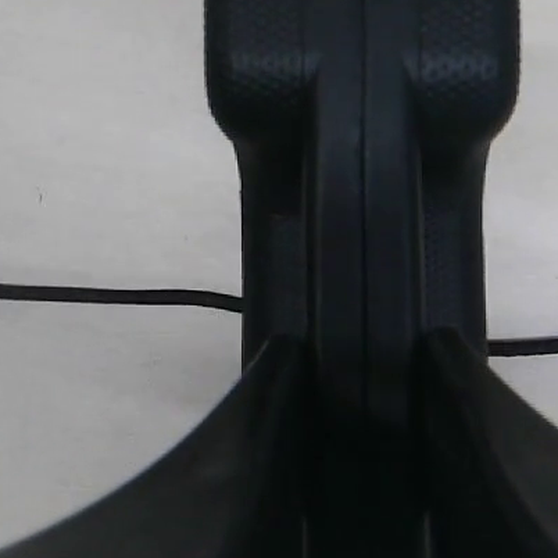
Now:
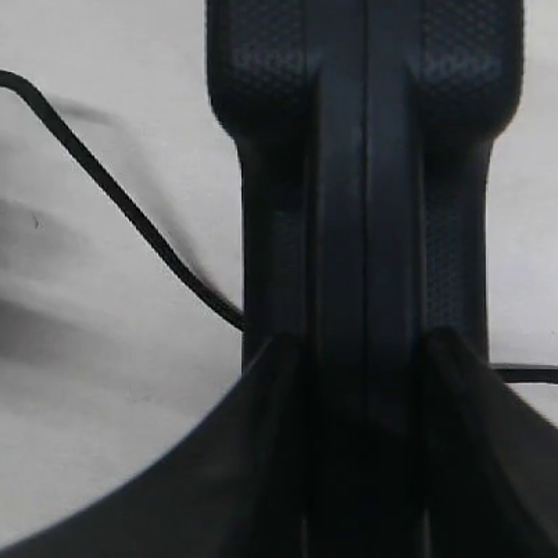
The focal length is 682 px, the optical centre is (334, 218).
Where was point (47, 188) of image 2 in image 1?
[53, 166]
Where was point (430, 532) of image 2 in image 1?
on the gripper
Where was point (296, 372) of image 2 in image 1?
on the gripper
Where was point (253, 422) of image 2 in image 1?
on the gripper
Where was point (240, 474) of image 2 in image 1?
on the gripper
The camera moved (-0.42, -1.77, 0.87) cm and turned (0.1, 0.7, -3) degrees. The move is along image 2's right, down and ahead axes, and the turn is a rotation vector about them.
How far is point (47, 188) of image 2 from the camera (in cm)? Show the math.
In image 1: (53, 166)
Lens distortion: small
With the camera's turn undone = (53, 166) rotated by (-0.1, -0.7, 3) degrees = (46, 152)
Parallax in y = 152 − 188 = -36 px
Pixels from centre = 152 − 218 = -66 px
Depth = (focal length × move down − pixels from centre × move ahead) / parallax = (682 × (-1.77) − (-66) × 0.87) / (-36) = (-1207.14 − (-57.42)) / (-36) = -1149.72 / (-36) = 31.9 cm
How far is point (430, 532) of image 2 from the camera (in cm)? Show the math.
In image 1: it moves with the camera, so can't triangulate
Depth ≈ 11.1 cm
